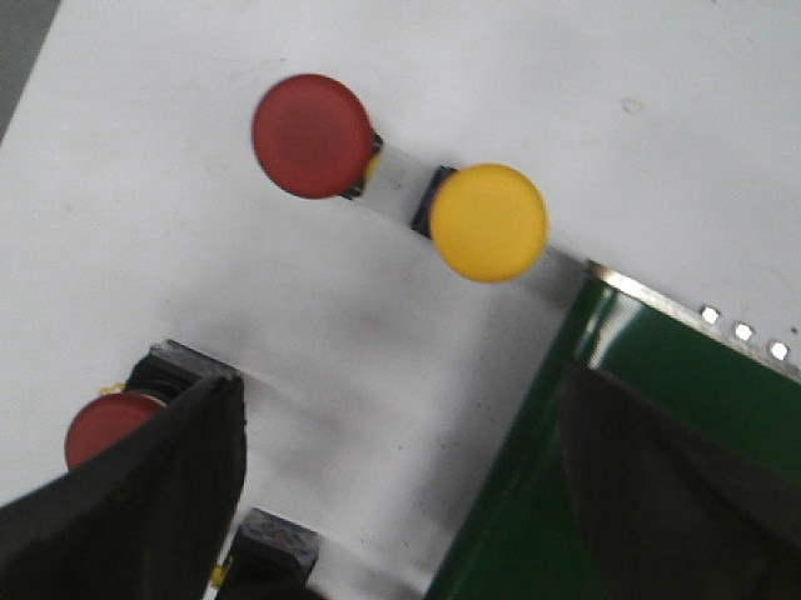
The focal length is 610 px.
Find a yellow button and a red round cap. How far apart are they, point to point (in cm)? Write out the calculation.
Yellow button: at (488, 224), depth: about 20.0 cm
Red round cap: at (313, 131), depth: about 19.5 cm
Offset in the image plane: about 6.3 cm
Depth offset = 20.0 - 19.5 = 0.5 cm
Distance = sqrt(offset in the image plane^2 + depth offset^2) = sqrt(6.3^2 + 0.5^2) = 6.3 cm
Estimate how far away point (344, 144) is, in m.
0.196
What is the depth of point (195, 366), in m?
0.260
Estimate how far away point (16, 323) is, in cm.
27.3
